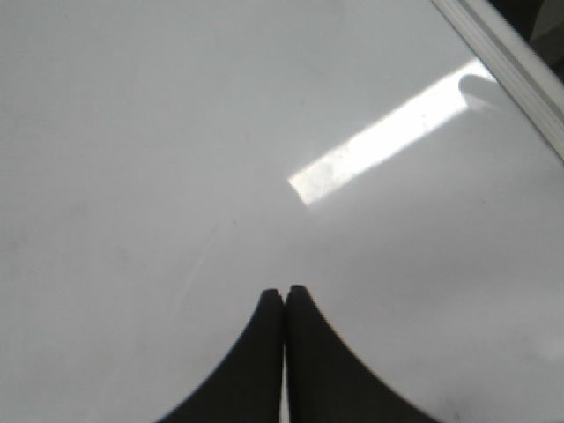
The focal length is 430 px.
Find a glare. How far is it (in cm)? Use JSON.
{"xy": [387, 141], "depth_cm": 24.7}
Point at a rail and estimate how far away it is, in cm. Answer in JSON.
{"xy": [516, 62], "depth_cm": 22.9}
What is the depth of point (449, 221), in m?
0.23
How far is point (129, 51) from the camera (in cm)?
34.0
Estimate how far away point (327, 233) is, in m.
0.25
